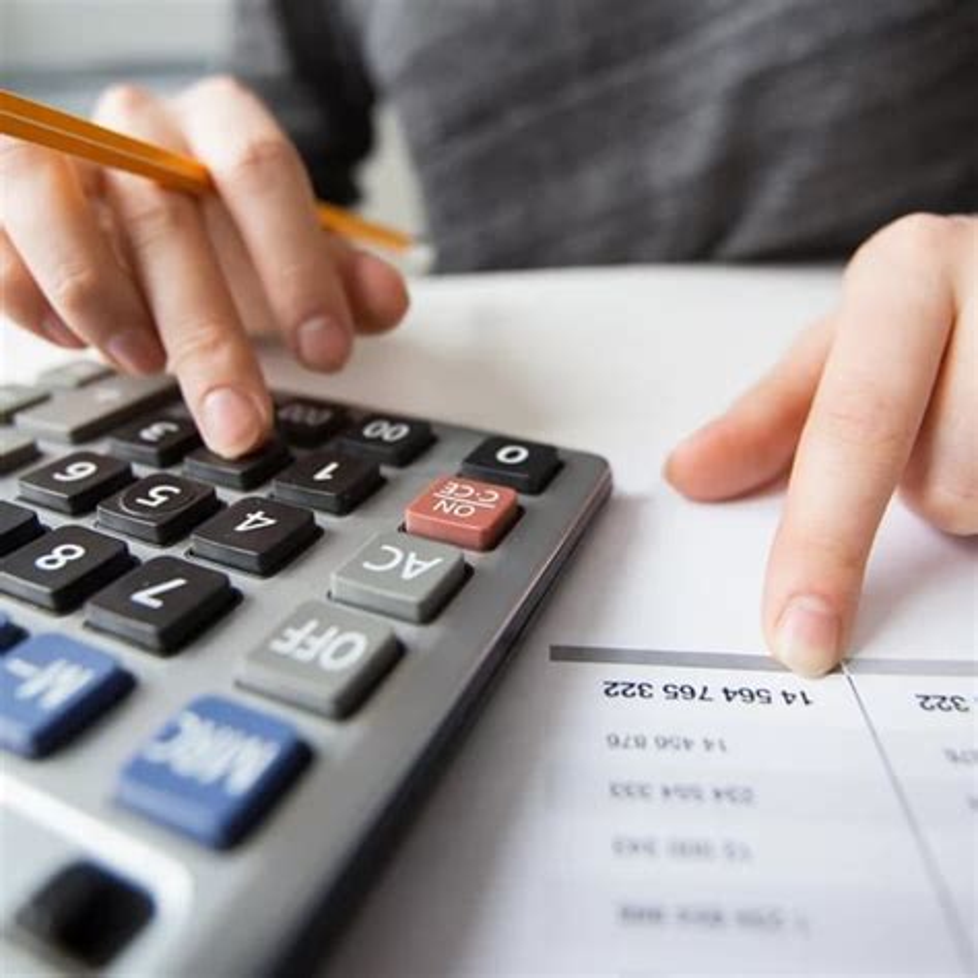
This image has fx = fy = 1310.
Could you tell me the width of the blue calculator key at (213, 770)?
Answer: Approx. 0.6 in
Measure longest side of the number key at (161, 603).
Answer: Approx. 0.7 in
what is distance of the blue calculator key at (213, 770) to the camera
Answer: Approx. 5.1 in
